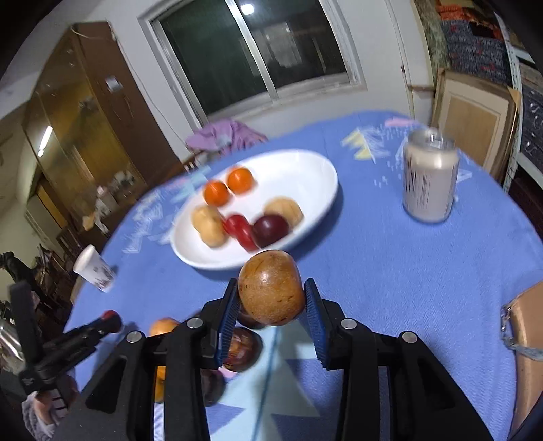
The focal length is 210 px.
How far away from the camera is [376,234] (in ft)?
0.683

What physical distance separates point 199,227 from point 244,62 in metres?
1.336

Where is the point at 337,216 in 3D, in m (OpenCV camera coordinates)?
(0.080, -0.018, 0.249)

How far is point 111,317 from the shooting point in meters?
0.188

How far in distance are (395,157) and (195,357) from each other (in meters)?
0.365

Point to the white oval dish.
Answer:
(316, 204)

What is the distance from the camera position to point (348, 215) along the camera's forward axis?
244 mm

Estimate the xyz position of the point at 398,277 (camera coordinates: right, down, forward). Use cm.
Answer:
(11.6, 4.3, 16.4)

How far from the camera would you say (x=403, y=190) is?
204 millimetres

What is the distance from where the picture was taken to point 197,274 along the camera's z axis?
0.264m

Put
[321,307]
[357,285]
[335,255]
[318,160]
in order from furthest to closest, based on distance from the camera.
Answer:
[318,160]
[335,255]
[357,285]
[321,307]

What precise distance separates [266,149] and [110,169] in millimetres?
1585

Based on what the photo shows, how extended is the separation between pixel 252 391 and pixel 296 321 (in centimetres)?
7.5

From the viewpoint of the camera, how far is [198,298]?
0.232 meters

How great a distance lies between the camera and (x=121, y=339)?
0.725ft

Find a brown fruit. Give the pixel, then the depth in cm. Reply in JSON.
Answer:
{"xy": [272, 288], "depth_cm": 10.3}

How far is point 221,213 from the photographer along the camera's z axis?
0.335 meters

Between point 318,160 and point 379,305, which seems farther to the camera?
point 318,160

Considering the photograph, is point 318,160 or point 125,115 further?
point 125,115
